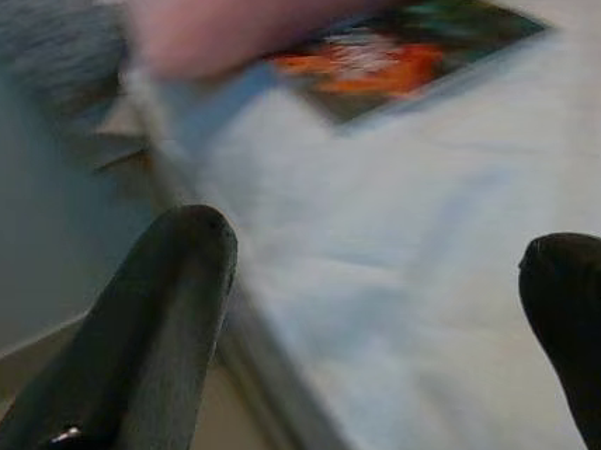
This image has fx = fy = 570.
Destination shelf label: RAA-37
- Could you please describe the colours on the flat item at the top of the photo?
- It has a bright orange patch with a pale area in it, on a dark and partly green background.
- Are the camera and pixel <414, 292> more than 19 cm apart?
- yes
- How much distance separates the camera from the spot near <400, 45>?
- 46 cm
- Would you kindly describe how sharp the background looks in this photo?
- The background looks quite blurry, as though the camera or the scene was moving.
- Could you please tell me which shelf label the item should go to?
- The item should go to the shelf labelled RAA-37.
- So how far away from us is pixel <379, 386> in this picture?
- 27 cm
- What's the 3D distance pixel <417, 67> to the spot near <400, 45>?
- 4 cm
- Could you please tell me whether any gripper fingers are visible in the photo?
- Yes, two dark gripper fingers are visible.
